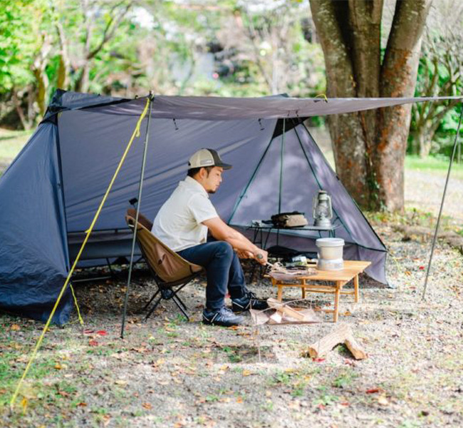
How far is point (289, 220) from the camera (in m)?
5.914
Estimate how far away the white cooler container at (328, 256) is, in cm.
496.9
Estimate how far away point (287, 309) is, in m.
4.285
